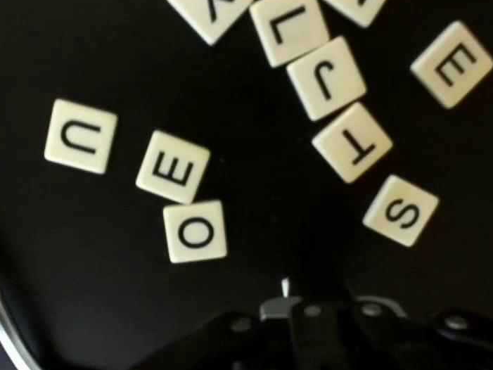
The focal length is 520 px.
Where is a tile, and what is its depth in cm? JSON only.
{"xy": [455, 62], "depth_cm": 15.7}
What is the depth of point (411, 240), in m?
0.173
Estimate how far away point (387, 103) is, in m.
0.160
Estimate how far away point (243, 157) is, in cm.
16.3
